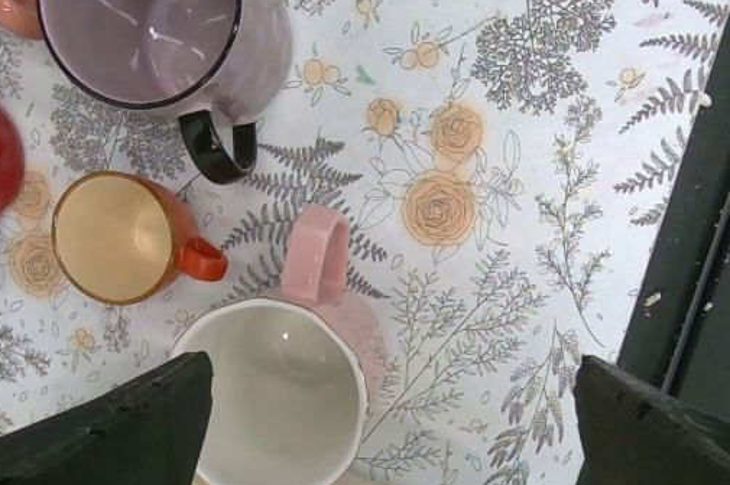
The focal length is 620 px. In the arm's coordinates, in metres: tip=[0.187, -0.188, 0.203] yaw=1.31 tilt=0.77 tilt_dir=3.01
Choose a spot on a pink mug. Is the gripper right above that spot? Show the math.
Pink mug: at (281, 393)
Spot straight below the gripper: (436, 286)
Offset right in the image: about -0.080 m
Offset up in the image: about -0.056 m
Image right, in the arm's axes = (cos(yaw), sin(yaw)) = (cos(1.31), sin(1.31)) = (0.258, 0.966)
Image up, in the arm's axes = (-sin(yaw), cos(yaw)) = (-0.966, 0.258)
Move = offset right * image right + offset up * image up = -0.080 * (0.258, 0.966) + (-0.056) * (-0.966, 0.258) = (0.033, -0.092) m
Target = tip + move = (0.187, -0.188) + (0.033, -0.092) = (0.220, -0.280) m
Length of the move = sqrt(0.033^2 + (-0.092)^2) = 0.098 m
Lined up (within 0.02 m)? 0.098 >= 0.02, so no
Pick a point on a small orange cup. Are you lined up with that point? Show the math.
Small orange cup: at (122, 237)
Spot straight below the gripper: (436, 286)
Offset right in the image: about -0.149 m
Offset up in the image: about 0.027 m
Image right, in the arm's axes = (cos(yaw), sin(yaw)) = (cos(1.31), sin(1.31)) = (0.258, 0.966)
Image up, in the arm's axes = (-sin(yaw), cos(yaw)) = (-0.966, 0.258)
Move = offset right * image right + offset up * image up = -0.149 * (0.258, 0.966) + 0.027 * (-0.966, 0.258) = (-0.065, -0.137) m
Target = tip + move = (0.187, -0.188) + (-0.065, -0.137) = (0.122, -0.325) m
Length of the move = sqrt((-0.065)^2 + (-0.137)^2) = 0.152 m
Lined up (within 0.02 m)? 0.152 >= 0.02, so no
